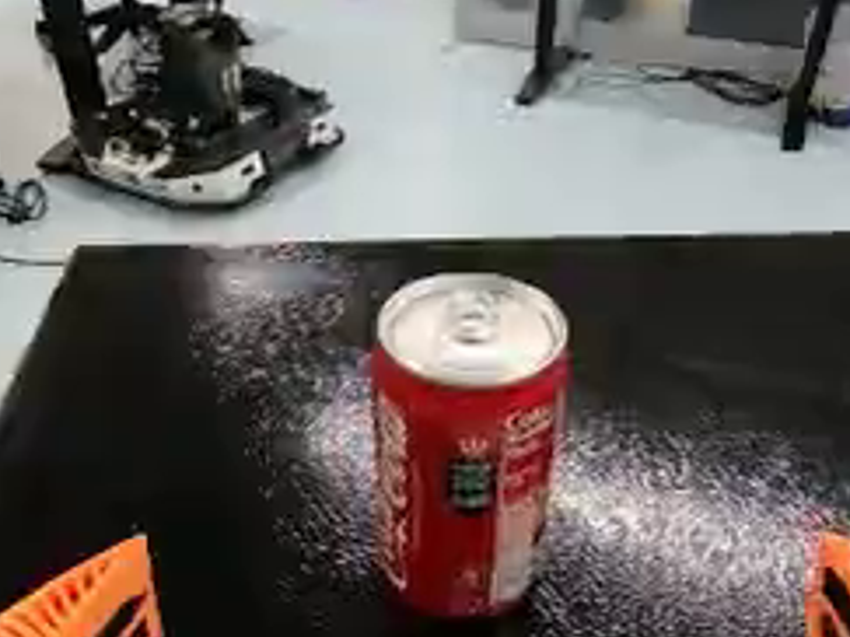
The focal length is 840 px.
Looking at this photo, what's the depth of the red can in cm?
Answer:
Somewhere near 23.4 cm.
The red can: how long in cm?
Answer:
11.2 cm.
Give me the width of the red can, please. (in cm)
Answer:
Maybe 5.3 cm.
